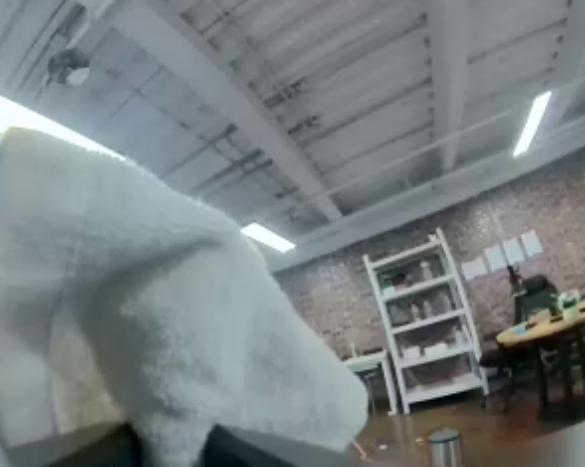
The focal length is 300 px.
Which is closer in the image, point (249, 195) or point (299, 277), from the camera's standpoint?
point (249, 195)

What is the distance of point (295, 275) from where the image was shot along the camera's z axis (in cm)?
514.8

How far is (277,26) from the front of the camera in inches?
74.70

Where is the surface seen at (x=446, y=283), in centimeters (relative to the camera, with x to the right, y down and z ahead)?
(214.1, 62.7, 423.5)

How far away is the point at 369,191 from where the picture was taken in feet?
15.915

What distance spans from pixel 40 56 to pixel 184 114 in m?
1.161

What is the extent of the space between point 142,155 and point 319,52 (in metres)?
1.720

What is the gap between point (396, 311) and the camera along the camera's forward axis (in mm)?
4450

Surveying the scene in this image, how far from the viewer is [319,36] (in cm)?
209.7

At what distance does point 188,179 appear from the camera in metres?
3.093

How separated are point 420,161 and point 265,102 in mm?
2840

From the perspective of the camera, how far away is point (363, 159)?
397.0 centimetres

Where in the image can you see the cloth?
[138, 303]

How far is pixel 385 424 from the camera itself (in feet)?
10.863

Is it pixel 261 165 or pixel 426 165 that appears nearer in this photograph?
pixel 261 165

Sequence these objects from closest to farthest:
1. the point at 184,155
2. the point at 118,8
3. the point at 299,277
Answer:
the point at 118,8 < the point at 184,155 < the point at 299,277

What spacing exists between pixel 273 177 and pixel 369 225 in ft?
6.278

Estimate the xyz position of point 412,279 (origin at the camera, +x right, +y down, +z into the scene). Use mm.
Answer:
(1675, 594, 4306)
